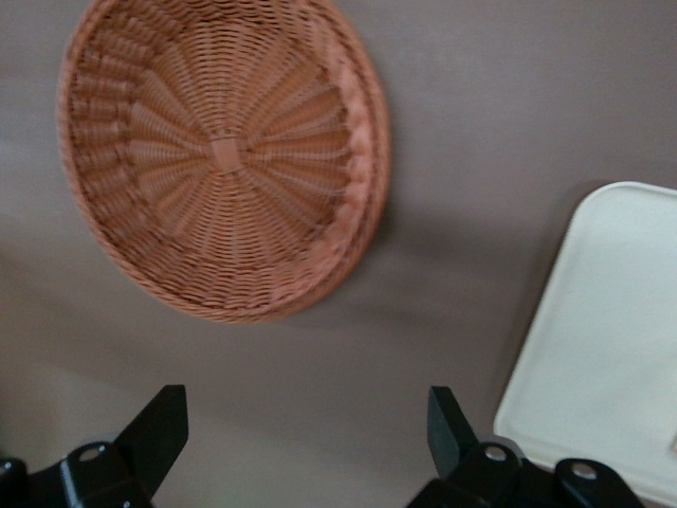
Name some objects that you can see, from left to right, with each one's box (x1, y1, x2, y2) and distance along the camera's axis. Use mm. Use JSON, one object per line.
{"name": "round wicker basket", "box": [58, 0, 389, 322], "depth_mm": 377}
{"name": "white plastic tray", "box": [494, 182, 677, 506], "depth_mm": 360}

